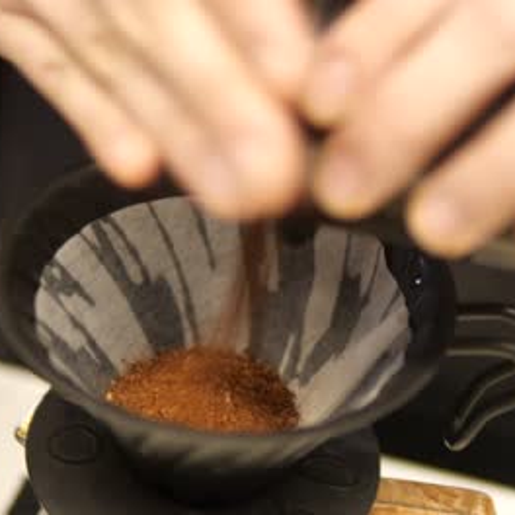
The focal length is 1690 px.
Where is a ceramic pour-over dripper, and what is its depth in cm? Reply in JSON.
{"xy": [178, 295], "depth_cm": 43.6}
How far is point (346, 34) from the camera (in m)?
0.328
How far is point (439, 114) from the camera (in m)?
0.321
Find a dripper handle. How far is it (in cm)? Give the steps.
Location: (500, 373)
Edge pixels: (465, 447), (512, 307)
Apparent span = √((512 − 465)² + (447 − 307)²) = 148 px
Physical span ≈ 3.6 cm
Distance from the camera = focal length × physical span ÷ apparent span = 1690 × 3.6 ÷ 148 = 41.1 cm
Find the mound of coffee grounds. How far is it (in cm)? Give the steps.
Location: (207, 393)
Edge pixels: (116, 381), (295, 402)
Apparent span = √((295 − 116)² + (402 − 381)²) = 180 px
Physical span ≈ 4.5 cm
Distance from the camera = focal length × physical span ÷ apparent span = 1690 × 4.5 ÷ 180 = 42.2 cm
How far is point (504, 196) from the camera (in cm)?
32.2
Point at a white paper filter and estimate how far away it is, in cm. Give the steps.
Location: (192, 291)
Edge pixels: (43, 279), (406, 326)
Apparent span = √((406 − 43)² + (326 − 279)²) = 366 px
Physical span ≈ 9.2 cm
Distance from the camera = focal length × physical span ÷ apparent span = 1690 × 9.2 ÷ 366 = 42.5 cm
